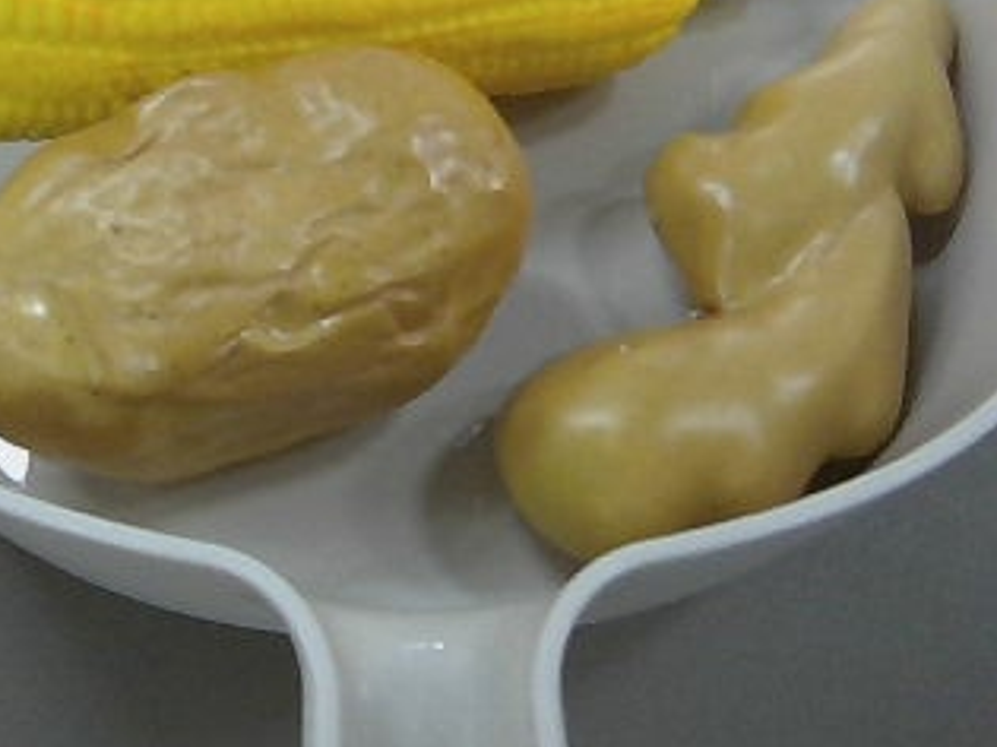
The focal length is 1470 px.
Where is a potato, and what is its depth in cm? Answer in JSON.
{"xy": [238, 267], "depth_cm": 20.3}
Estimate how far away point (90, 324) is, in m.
0.201
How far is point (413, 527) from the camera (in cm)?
24.3
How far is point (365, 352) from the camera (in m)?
0.209
